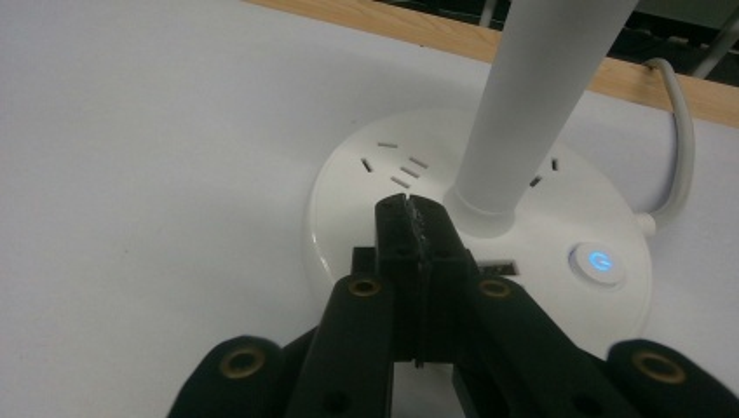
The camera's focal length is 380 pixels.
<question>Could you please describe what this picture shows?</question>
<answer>A black gripper is held in front of a round white base with a thick upright post, a glowing blue button and a white cord, all on a pale surface with a wooden edge.</answer>
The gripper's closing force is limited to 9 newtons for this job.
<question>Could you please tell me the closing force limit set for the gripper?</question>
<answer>The closing force limit is 9 newtons.</answer>
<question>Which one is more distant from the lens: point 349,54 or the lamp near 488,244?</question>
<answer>point 349,54</answer>
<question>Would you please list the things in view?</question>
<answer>In view are a black gripper, a white round base with a post, a button lit in blue, a white cord and a pale tabletop with a wooden edge.</answer>
